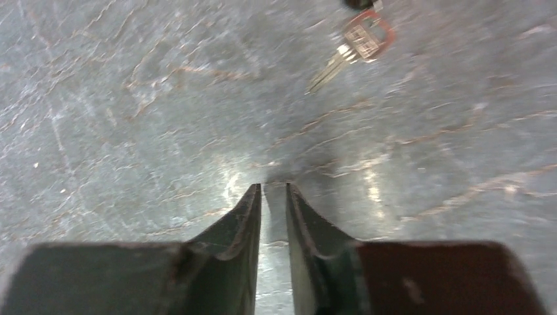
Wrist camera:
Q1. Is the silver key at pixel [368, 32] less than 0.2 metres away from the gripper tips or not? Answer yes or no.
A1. Yes.

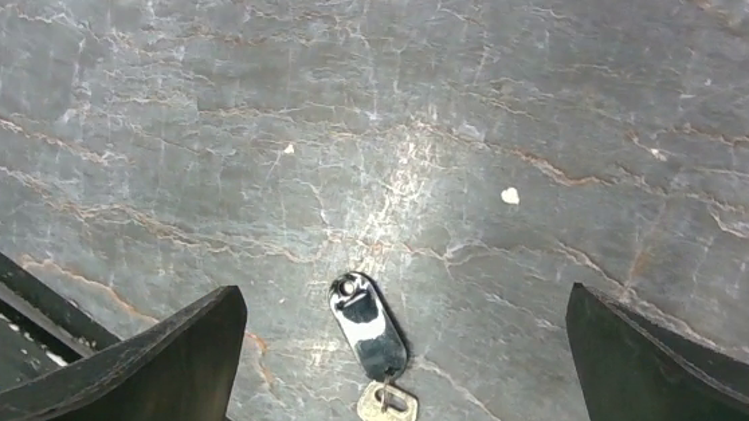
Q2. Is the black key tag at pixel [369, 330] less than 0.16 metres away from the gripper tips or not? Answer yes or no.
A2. Yes.

